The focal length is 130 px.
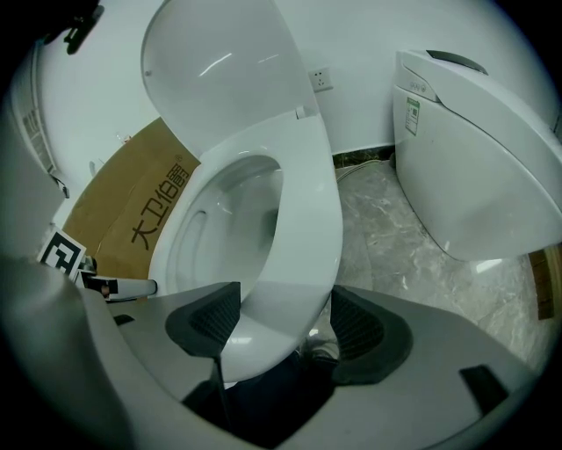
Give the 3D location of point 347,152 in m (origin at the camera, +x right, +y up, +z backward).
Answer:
(0.329, 0.353, -0.603)

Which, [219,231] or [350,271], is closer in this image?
[219,231]

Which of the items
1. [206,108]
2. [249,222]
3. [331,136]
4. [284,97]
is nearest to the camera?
[284,97]

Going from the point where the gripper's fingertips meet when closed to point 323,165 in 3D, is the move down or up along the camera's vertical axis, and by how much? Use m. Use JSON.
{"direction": "up", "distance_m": 0.119}

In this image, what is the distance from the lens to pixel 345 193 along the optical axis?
0.588 m

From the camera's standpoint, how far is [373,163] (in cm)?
60.6

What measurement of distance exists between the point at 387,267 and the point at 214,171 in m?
0.598

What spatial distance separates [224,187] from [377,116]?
0.682m

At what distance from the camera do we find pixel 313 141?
0.567 ft

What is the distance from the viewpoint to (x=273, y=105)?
219mm

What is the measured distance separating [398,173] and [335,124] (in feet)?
1.214

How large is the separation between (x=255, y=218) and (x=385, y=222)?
0.495 m

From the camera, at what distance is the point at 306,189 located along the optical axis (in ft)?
0.468

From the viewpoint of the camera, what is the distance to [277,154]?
0.193 meters

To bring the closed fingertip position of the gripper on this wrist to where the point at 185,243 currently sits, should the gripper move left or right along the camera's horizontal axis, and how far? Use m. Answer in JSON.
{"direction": "left", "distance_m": 0.208}

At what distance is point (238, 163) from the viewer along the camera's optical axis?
27.4 cm

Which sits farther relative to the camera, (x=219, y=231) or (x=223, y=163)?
(x=219, y=231)

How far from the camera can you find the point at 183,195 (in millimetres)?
286

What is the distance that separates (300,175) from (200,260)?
288mm

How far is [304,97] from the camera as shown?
200mm

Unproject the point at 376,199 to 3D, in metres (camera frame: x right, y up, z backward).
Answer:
(0.411, 0.098, -0.516)

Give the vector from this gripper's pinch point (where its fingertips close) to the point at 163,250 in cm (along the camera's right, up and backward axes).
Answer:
(-23.6, -0.8, -10.7)

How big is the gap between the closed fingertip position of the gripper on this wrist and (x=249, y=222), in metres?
0.306

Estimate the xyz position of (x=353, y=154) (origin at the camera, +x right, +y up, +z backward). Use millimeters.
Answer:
(364, 347, -603)

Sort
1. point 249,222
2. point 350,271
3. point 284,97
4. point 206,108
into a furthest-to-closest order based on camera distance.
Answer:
point 350,271 → point 249,222 → point 206,108 → point 284,97

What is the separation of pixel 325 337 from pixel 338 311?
0.400 m

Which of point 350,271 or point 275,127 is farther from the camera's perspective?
point 350,271
